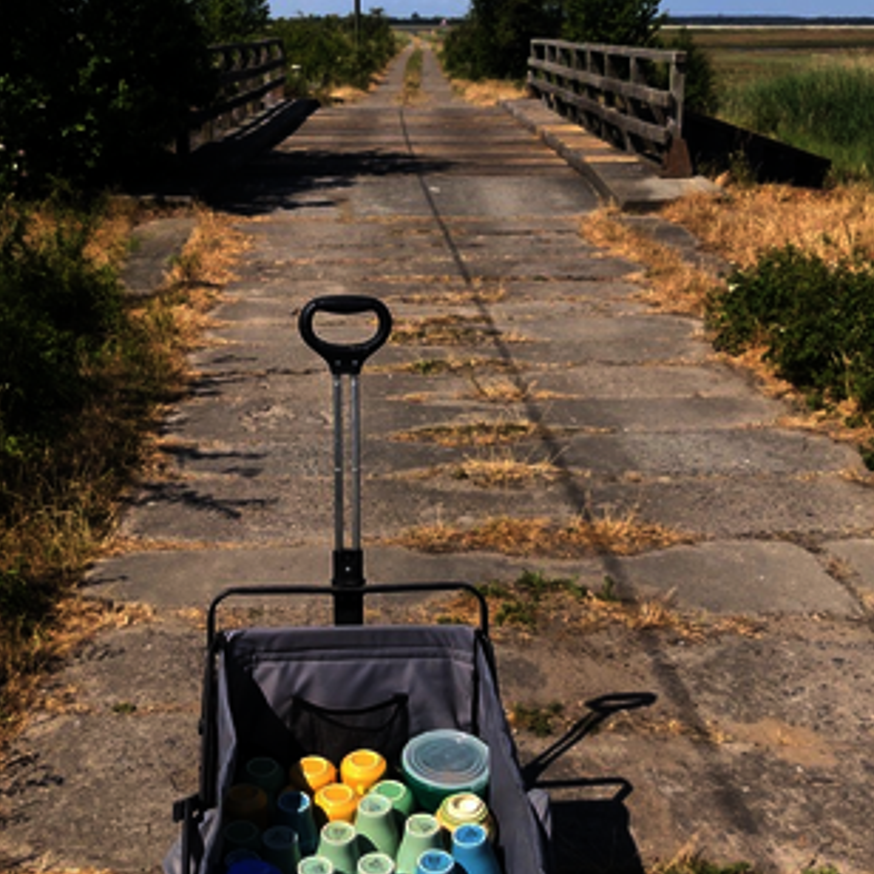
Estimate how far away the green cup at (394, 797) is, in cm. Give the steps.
Opposite edges: (375, 783), (414, 808)
Physical span ≈ 9.3 cm
Span in the image = √((414 − 375)² + (808 − 783)²) = 46 px
Focal length ≈ 1240 px
Depth = focal length × physical span / span in the image = 1240 × 9.3 / 46 = 250.7 cm
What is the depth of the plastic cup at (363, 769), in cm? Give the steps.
Opposite edges: (346, 785), (379, 753)
Physical span ≈ 9.6 cm
Span in the image = √((379 − 346)² + (785 − 753)²) = 46 px
Depth = focal length × physical span / span in the image = 1240 × 9.6 / 46 = 258.8 cm
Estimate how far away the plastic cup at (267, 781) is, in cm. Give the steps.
Opposite edges: (248, 759), (282, 790)
Physical span ≈ 9.2 cm
Span in the image = √((282 − 248)² + (790 − 759)²) = 46 px
Depth = focal length × physical span / span in the image = 1240 × 9.2 / 46 = 248.0 cm
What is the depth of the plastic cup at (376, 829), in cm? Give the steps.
Opposite edges: (376, 793), (377, 851)
Physical span ≈ 11.3 cm
Span in the image = √((377 − 376)² + (851 − 793)²) = 58 px
Depth = focal length × physical span / span in the image = 1240 × 11.3 / 58 = 241.6 cm
